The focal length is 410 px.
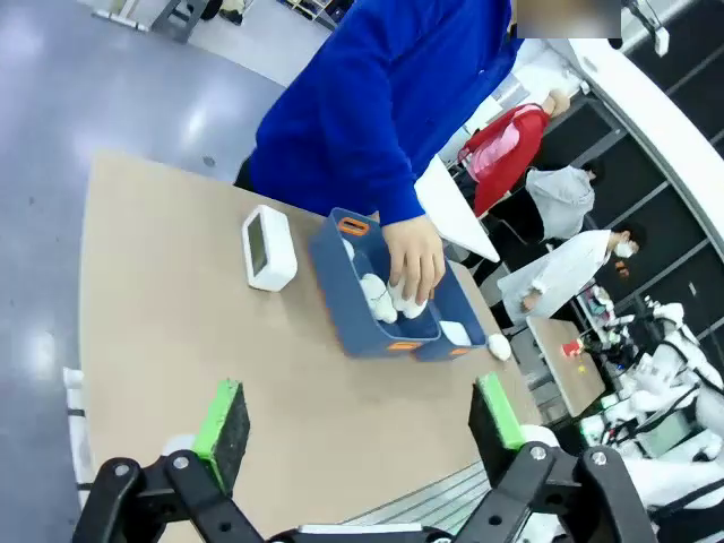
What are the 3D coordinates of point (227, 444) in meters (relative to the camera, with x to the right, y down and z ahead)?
(-0.041, 0.052, 0.116)

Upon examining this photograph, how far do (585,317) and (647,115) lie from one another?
238.4 cm

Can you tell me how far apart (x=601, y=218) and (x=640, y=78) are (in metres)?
1.753

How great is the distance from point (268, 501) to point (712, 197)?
4.707 m

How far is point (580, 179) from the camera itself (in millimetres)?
3148

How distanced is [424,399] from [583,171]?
10.572 ft

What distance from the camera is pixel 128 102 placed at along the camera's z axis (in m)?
1.777

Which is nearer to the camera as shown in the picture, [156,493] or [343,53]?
[156,493]

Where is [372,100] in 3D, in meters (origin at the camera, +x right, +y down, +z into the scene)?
(0.018, -0.282, 0.613)

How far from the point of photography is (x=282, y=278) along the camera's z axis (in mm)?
614

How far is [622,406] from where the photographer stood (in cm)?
174.0

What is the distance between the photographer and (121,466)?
3.44 inches

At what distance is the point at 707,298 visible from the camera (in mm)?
3287

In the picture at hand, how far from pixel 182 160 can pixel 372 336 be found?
1.667 metres

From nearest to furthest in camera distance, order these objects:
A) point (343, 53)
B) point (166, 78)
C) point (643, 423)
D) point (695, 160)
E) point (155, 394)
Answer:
point (155, 394)
point (343, 53)
point (643, 423)
point (166, 78)
point (695, 160)

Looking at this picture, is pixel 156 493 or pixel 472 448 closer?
pixel 156 493

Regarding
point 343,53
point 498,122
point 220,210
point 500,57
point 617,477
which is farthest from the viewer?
point 498,122

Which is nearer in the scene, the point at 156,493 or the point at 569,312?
the point at 156,493

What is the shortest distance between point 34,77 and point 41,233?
37.76 inches

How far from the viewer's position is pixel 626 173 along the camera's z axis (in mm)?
3865

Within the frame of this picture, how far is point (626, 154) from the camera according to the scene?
3845 millimetres

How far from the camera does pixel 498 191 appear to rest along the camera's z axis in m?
2.612

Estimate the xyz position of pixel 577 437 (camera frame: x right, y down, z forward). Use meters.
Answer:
(1.078, 0.796, 1.747)
